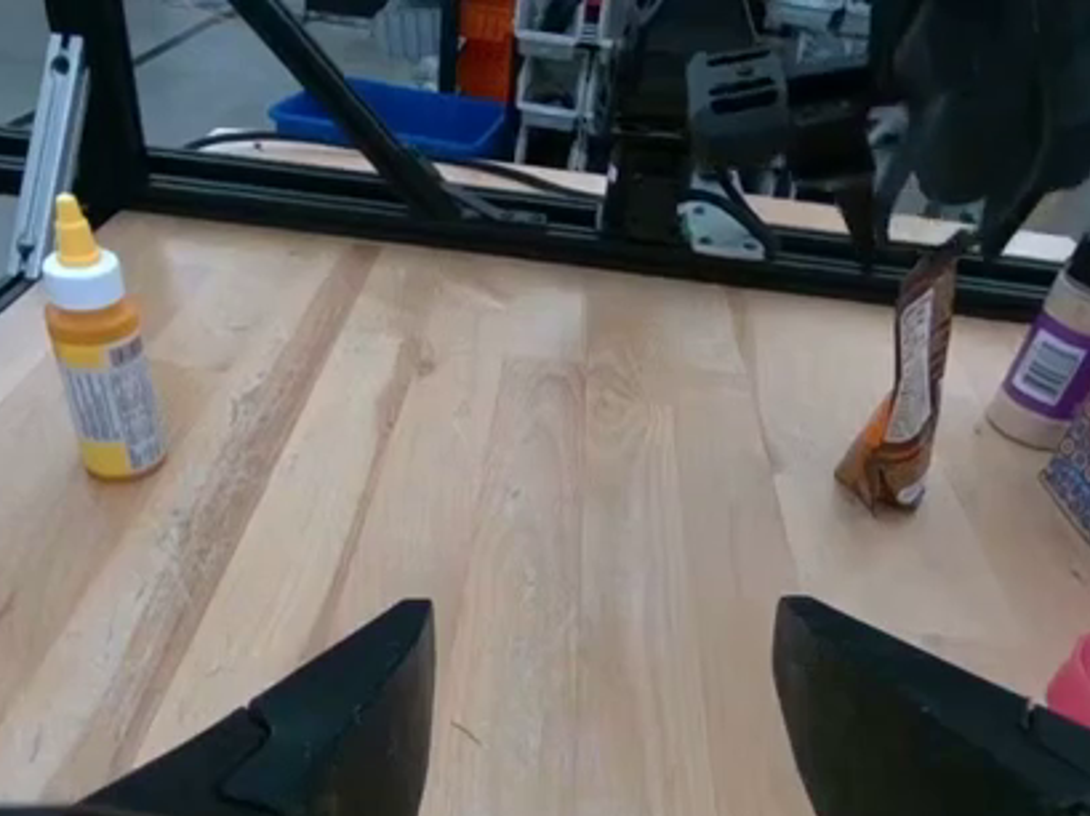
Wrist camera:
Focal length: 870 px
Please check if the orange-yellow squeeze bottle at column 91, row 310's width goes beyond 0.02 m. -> yep
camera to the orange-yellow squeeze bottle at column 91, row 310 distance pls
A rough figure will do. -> 0.33 m
